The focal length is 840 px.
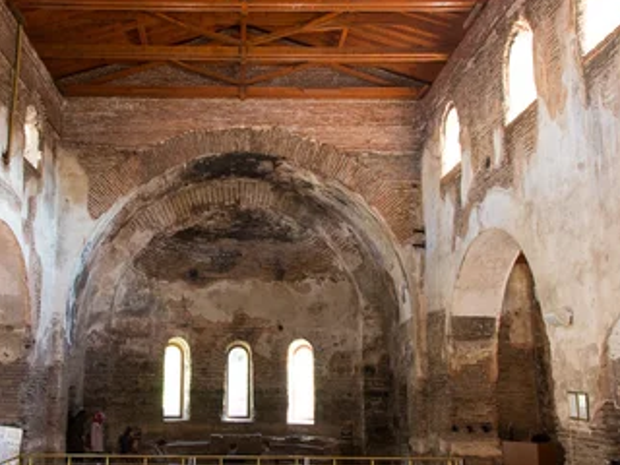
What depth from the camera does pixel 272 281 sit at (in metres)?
21.1

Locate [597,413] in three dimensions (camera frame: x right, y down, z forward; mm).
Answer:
(3096, 1961, 9427)

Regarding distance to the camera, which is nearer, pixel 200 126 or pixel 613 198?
pixel 613 198

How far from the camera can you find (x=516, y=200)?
11686mm

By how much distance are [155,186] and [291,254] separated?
505 centimetres

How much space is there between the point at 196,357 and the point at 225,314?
1269mm

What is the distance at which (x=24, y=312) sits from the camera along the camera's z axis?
1415cm

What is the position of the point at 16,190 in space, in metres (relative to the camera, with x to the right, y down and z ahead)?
(-4.64, -0.66, 13.01)

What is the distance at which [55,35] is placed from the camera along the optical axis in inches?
562

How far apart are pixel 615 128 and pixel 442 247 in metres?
6.55

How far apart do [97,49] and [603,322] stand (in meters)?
9.39

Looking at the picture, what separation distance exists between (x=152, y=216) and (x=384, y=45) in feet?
21.0

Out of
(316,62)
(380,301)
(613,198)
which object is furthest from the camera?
(380,301)

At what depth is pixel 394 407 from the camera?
18.4 m

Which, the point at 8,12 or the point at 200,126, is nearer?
the point at 8,12

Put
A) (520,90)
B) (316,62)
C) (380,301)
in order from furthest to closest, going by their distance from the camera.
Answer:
(380,301) → (316,62) → (520,90)

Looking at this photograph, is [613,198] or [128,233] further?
[128,233]

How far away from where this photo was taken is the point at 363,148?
16.6 m

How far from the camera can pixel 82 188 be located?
1604 centimetres

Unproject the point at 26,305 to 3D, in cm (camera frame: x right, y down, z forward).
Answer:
(-485, 124, 1408)

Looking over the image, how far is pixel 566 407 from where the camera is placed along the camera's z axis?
10186mm

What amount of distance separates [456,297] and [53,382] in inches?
296

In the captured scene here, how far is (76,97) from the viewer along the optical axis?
16.3m
